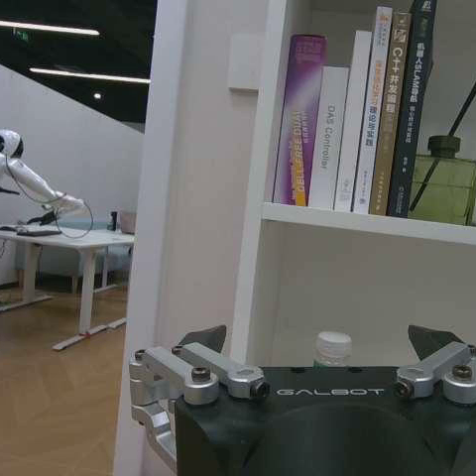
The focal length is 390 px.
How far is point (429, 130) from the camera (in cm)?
62.4
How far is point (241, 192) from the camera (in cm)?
66.5
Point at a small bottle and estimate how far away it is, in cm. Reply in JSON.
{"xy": [332, 344], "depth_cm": 43.6}
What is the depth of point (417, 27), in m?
0.44
